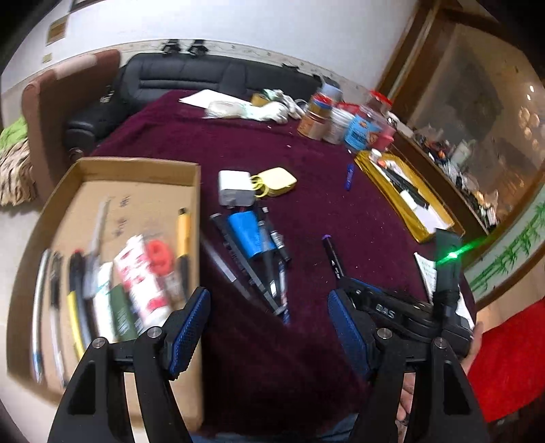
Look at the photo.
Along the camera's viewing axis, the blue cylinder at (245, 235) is 25 centimeters out.
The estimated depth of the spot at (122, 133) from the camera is 32 centimeters.
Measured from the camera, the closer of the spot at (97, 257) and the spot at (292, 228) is the spot at (97, 257).
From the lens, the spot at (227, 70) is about 114 centimeters away.
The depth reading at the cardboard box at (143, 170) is 25 centimeters.
